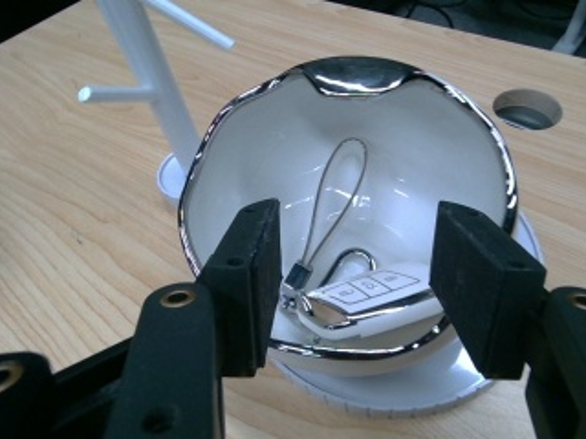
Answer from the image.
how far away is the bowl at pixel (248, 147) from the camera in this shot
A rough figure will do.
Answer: 194 millimeters
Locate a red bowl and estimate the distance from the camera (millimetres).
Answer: No red bowl in view
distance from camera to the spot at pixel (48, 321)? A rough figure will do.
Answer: 249 millimeters
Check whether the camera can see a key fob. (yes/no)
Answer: Yes
